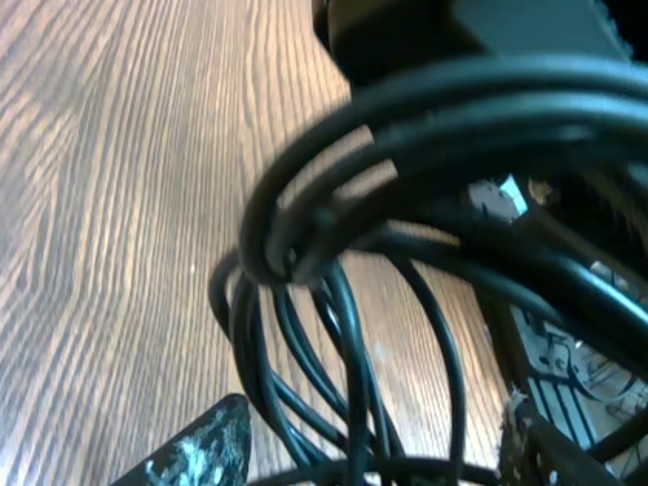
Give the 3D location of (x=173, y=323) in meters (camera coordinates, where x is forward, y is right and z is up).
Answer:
(0.240, -0.068, -0.037)

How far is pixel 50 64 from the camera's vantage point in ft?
0.97

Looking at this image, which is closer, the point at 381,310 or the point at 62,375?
the point at 62,375

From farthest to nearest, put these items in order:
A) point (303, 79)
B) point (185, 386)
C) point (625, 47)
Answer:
point (303, 79), point (185, 386), point (625, 47)

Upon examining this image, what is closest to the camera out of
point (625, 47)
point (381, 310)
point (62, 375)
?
point (625, 47)

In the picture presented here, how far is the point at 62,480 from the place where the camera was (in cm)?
18.3

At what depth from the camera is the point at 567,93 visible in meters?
0.06

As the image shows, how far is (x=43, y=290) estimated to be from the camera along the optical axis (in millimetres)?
219

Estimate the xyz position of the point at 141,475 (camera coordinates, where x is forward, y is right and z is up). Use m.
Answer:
(0.065, -0.022, -0.029)

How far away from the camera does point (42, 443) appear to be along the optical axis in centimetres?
18.6

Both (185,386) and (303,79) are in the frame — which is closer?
(185,386)

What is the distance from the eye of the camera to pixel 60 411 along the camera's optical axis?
7.68 inches

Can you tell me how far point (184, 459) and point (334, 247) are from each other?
3.4 cm

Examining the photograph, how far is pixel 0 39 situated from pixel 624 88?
32.5 cm

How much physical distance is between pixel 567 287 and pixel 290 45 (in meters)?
0.46

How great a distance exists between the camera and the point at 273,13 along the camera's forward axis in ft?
1.62

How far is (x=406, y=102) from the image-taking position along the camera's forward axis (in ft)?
0.21

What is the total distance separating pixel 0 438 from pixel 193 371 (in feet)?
0.23

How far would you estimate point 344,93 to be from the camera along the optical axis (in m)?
0.47

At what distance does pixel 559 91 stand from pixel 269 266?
48mm

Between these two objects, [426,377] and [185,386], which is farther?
[426,377]

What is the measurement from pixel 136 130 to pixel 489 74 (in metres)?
0.28

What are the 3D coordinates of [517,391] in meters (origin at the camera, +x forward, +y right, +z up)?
(0.325, 0.130, -0.100)
